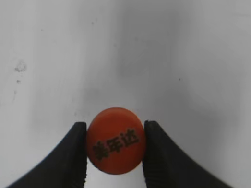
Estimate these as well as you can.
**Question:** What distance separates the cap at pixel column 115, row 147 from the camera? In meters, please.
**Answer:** The camera is 0.106 m from the cap at pixel column 115, row 147.

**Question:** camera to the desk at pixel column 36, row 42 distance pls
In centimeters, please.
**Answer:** Around 16.0 cm.

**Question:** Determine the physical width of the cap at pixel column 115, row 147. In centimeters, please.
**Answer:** Around 2.7 cm across.

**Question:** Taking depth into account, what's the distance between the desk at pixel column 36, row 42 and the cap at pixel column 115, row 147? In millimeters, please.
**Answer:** I'd say 97 mm.

